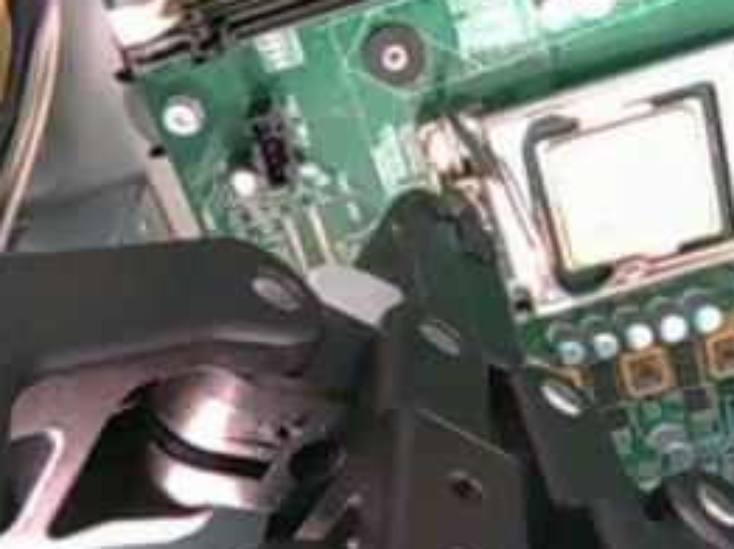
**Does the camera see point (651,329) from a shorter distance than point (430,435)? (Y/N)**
N.

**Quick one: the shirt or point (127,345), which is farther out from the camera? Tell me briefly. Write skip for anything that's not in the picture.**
skip

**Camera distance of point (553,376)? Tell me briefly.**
From the lens, point (553,376) is about 131 mm away.

